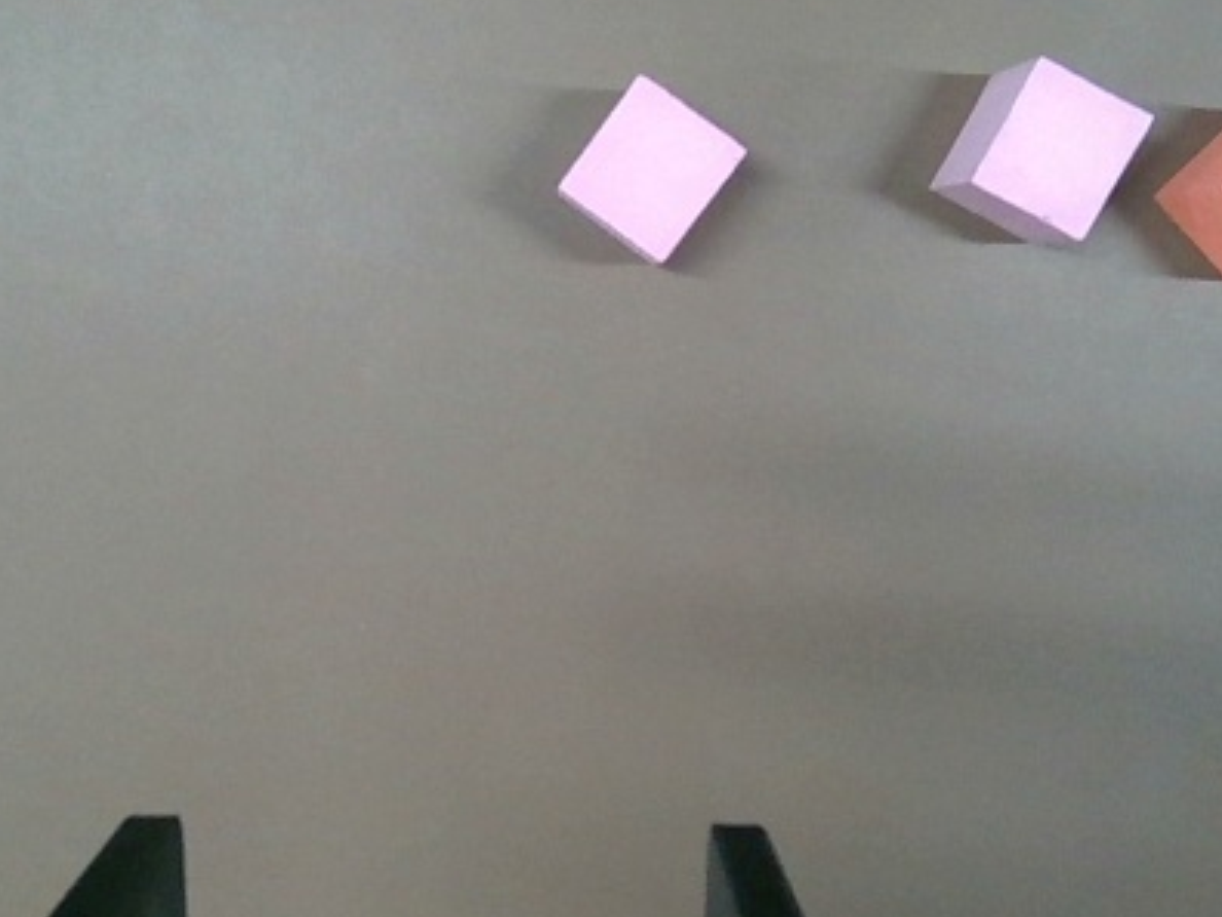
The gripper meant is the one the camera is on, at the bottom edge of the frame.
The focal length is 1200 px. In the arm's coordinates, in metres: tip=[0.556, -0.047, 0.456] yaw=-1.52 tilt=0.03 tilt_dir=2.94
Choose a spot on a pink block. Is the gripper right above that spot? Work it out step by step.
Pink block: at (655, 165)
Going straight down, the gripper lands at: (507, 471)
Gap right in the picture ≈ 0.072 m
Gap up in the picture ≈ 0.147 m
Picture right, in the arm's axes = (cos(yaw), sin(yaw)) = (cos(-1.52), sin(-1.52)) = (0.051, -0.999)
Picture up, in the arm's axes = (-sin(yaw), cos(yaw)) = (0.999, 0.051)
Move = gap right × picture right + gap up × picture up = 0.072 × (0.051, -0.999) + 0.147 × (0.999, 0.051) = (0.151, -0.064) m
Goal = tip + move = (0.556, -0.047) + (0.151, -0.064) = (0.707, -0.111) m
Length of the move = √(0.151² + (-0.064)²) = 0.164 m
Lined up (within 0.02 m)? 0.164 ≥ 0.02, so no
